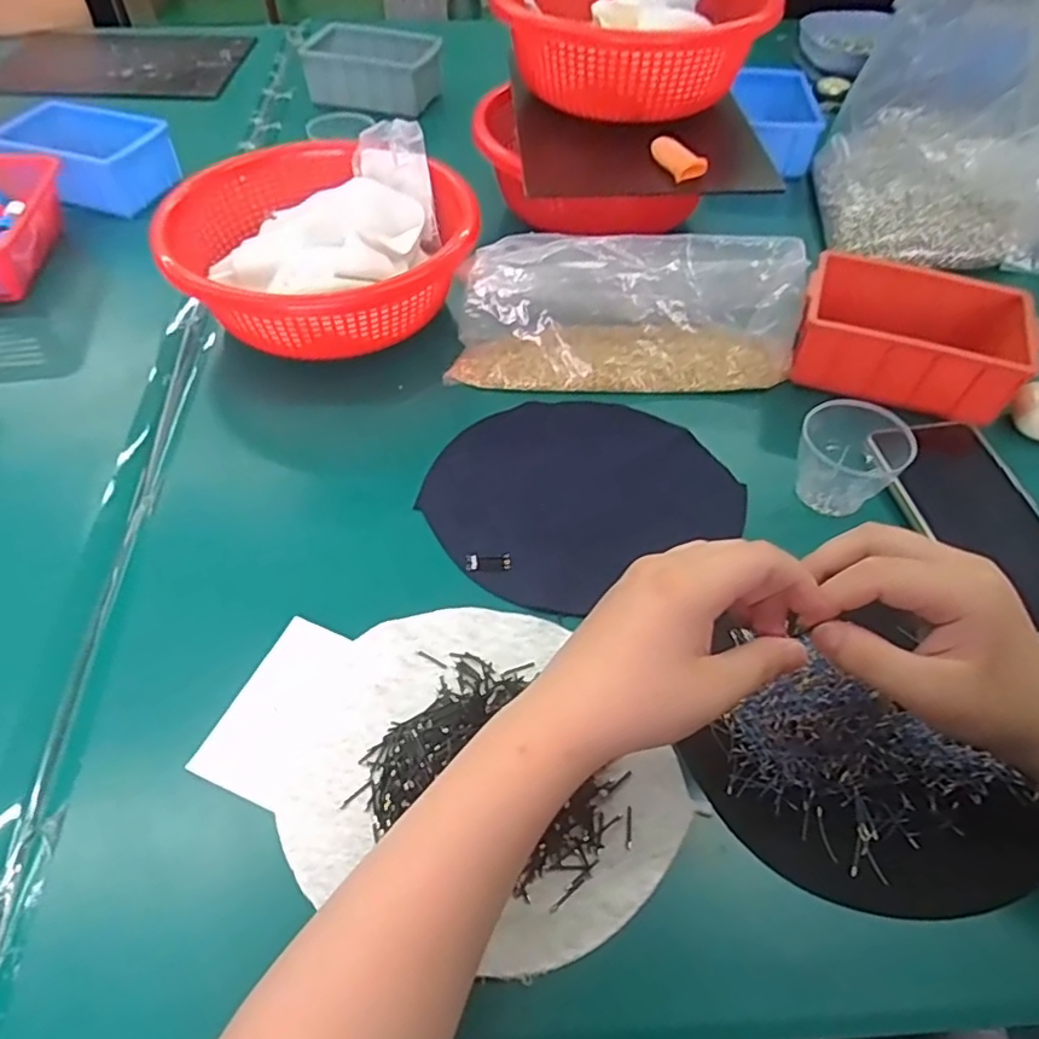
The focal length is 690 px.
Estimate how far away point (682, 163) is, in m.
0.51
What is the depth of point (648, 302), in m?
0.46
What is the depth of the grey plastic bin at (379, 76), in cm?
77.7
